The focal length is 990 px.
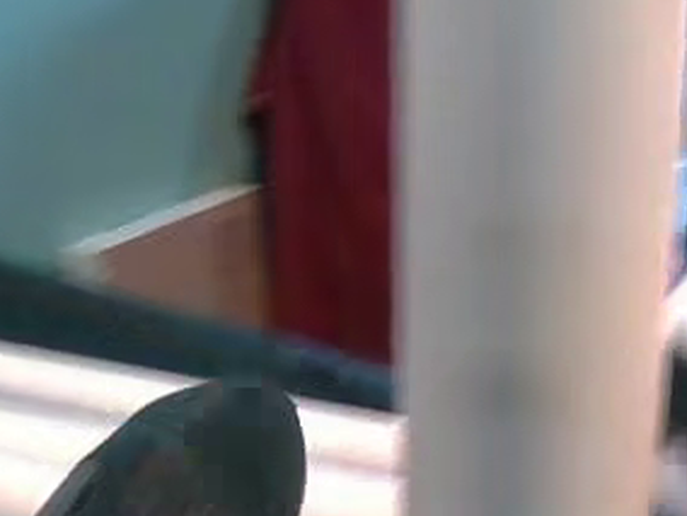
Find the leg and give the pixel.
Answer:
(543, 313)

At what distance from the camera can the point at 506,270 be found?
0.110 meters

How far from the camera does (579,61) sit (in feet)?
0.326

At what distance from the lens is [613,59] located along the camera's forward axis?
9.9 cm

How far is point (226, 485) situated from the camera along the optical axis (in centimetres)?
8.3

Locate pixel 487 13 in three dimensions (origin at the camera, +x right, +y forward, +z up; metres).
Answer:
(0.015, 0.103, 0.026)

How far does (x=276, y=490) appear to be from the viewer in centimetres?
9.3

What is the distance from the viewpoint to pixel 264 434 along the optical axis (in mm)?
91

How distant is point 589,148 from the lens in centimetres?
10.2

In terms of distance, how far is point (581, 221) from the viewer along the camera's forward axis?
10.7cm
